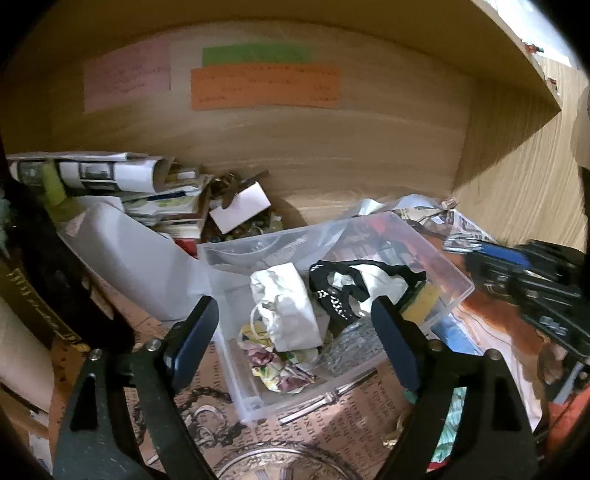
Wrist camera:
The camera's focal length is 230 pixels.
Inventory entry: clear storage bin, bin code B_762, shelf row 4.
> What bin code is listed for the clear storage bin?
The listed bin code is B_762.
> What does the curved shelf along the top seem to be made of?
Wood or wood-look board
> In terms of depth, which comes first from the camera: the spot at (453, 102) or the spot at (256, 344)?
spot at (256, 344)
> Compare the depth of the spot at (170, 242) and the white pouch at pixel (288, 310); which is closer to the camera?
white pouch at pixel (288, 310)
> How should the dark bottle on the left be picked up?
Grip it firmly around the body and keep it upright, in case it is glass or has liquid inside.
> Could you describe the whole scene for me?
A clear plastic bin holding bunched-up fabric items sits on a cluttered surface covered with a printed, vintage-looking design. Papers and a dark bottle are on the left, colored paper notes are stuck to the wooden panel behind, and another mechanical gripper is visible on the right. Black gripper fingers reach in from the bottom of the view.
